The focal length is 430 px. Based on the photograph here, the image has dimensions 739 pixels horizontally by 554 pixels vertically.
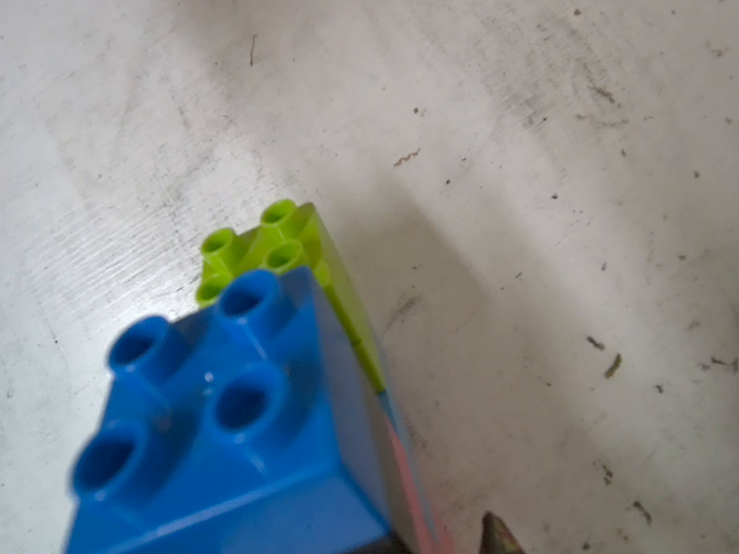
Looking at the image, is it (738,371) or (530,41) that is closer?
(738,371)

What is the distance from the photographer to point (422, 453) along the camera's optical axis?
14.3cm

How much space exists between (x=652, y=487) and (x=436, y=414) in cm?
7.1

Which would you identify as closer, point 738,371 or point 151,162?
point 738,371

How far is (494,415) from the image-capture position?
5.64 inches

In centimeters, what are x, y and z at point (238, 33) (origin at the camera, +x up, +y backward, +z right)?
(9.0, -17.5, -5.2)

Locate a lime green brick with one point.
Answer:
(306, 244)

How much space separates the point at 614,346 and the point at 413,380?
0.223ft

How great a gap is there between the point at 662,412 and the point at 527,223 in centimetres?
7.3

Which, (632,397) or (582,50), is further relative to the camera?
(582,50)

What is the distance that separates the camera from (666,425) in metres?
0.139

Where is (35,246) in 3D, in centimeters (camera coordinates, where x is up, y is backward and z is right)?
(1.1, -16.6, -12.9)

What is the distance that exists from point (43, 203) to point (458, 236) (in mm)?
160

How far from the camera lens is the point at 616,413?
14.1 cm

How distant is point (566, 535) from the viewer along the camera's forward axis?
13.5cm

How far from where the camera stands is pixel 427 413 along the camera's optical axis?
14.5cm

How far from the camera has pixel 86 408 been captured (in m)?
0.154

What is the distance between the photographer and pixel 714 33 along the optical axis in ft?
0.529
